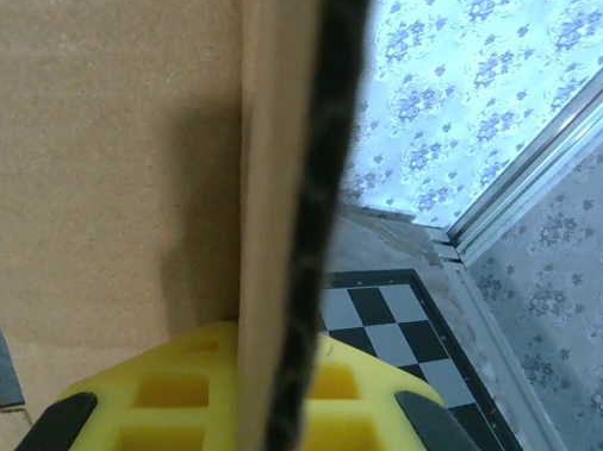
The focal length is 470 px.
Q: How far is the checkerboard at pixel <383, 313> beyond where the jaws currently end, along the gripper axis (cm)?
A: 27.1cm
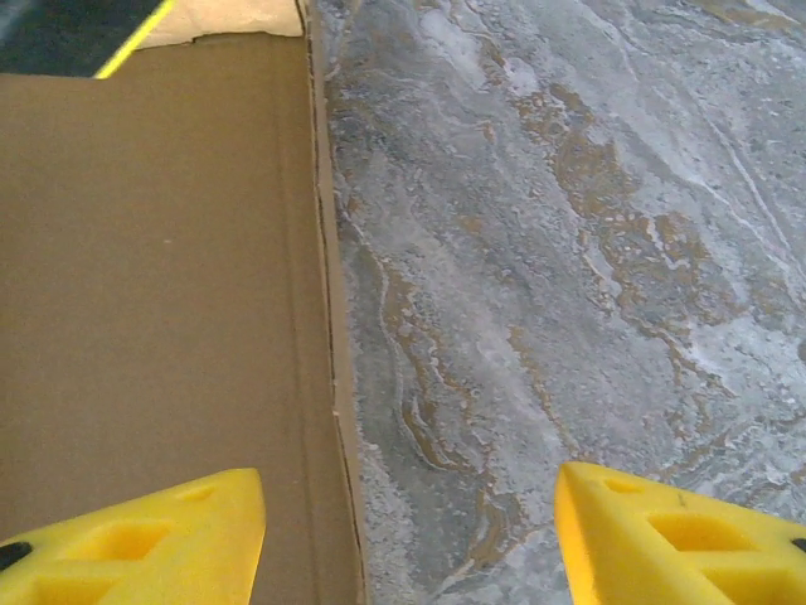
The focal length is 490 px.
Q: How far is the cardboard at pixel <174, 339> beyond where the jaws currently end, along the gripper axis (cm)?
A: 10.6cm
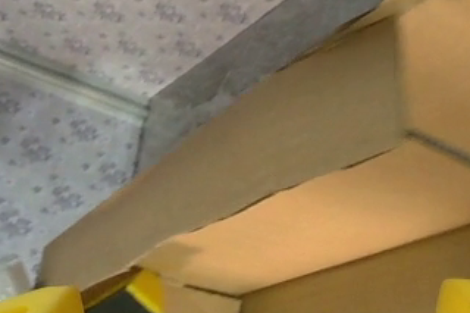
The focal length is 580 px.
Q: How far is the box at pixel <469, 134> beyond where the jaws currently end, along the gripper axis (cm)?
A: 12.5cm
